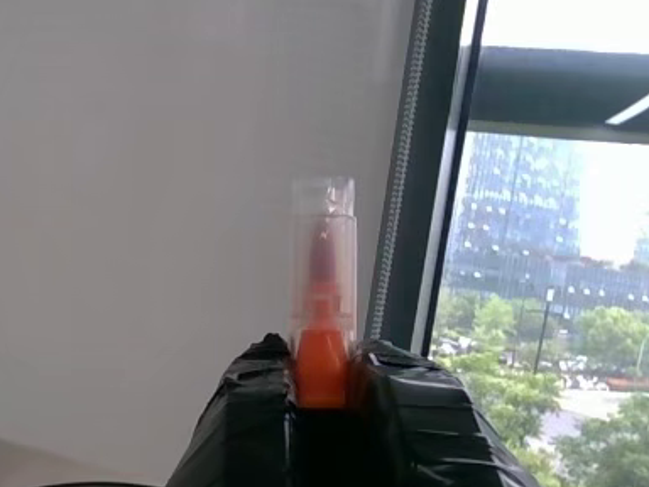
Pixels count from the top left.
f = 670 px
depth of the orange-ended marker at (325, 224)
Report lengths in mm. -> Looks like 93 millimeters.
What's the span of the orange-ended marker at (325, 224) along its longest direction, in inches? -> Maybe 1.3 inches.
